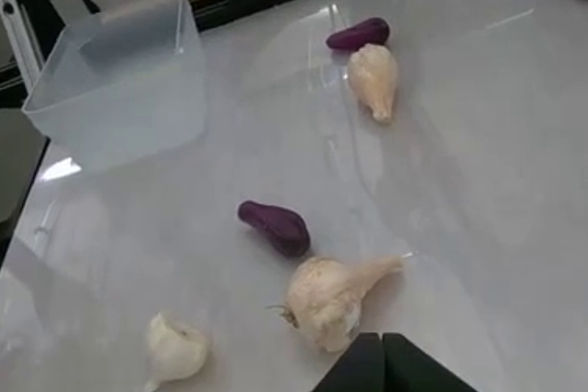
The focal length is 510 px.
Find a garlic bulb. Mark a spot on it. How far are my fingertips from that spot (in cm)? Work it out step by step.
Where the fingertips would meet: pixel (384, 348), depth: about 10.9 cm
Garlic bulb: pixel (174, 341), depth: about 24.8 cm
Ahead = object depth - fingertip depth = 24.8 - 10.9 = 13.9 cm
Right of the fingertips: about -8.9 cm
Down from the fingertips: about 2.0 cm
Total distance = sqrt(ahead^2 + right^2 + down^2) = sqrt(13.9^2 + (-8.9)^2 + 2.0^2) = 16.6 cm
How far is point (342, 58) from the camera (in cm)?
44.9
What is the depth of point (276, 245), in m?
0.299
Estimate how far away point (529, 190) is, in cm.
29.1
